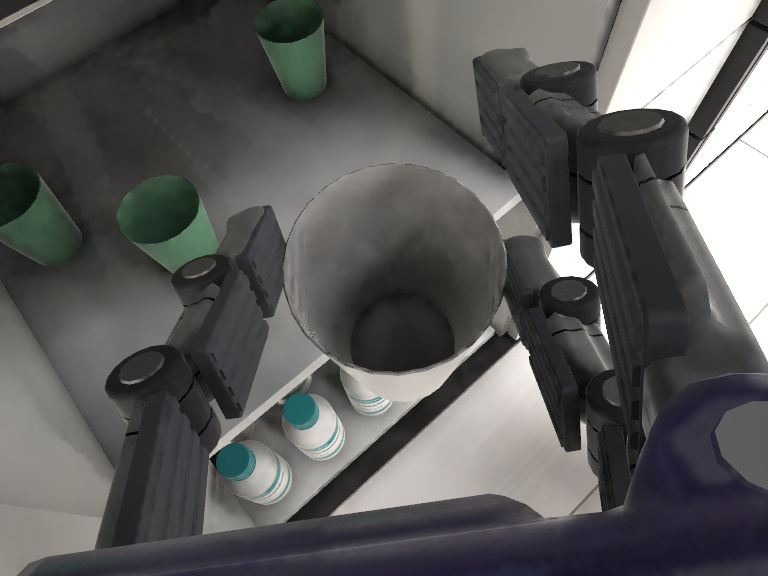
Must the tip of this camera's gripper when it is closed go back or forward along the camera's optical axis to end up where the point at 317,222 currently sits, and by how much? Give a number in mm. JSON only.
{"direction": "forward", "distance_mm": 29}

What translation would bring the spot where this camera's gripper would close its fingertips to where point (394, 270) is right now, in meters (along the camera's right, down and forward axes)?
(0.004, 0.005, 0.076)

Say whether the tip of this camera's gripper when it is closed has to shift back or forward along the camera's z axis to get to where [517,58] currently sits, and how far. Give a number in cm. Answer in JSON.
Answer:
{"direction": "back", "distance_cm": 1.9}

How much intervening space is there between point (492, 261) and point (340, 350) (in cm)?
7.1

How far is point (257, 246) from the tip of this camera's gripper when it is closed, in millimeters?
33

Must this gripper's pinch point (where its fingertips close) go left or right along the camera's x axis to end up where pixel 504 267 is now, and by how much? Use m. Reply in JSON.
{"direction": "right", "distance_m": 0.034}

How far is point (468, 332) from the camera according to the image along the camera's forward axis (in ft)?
0.651

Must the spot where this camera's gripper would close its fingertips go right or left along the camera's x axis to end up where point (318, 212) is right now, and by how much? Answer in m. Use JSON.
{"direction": "left", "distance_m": 0.021}

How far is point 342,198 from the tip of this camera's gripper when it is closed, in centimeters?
3.7

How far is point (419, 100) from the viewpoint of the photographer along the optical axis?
1.913ft

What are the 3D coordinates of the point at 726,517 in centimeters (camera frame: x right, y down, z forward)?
(1.9, 1.2, 3.0)

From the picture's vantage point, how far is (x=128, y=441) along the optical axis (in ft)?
0.293

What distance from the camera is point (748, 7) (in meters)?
0.473

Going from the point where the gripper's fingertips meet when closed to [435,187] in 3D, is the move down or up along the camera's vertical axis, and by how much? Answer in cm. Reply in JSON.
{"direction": "up", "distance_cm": 2.0}

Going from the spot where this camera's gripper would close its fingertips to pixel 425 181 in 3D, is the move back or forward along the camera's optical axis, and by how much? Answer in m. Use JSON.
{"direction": "forward", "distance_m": 0.028}

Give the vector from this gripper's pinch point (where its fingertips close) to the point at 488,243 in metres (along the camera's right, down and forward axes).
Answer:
(0.032, -0.002, 0.022)

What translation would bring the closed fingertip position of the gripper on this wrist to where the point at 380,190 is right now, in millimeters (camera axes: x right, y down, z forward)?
(-1, -20, 34)

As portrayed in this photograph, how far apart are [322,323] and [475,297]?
0.054 metres

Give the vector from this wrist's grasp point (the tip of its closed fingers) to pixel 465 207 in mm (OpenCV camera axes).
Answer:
(26, -13, 26)

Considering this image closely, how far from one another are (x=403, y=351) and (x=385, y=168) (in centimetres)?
8.5
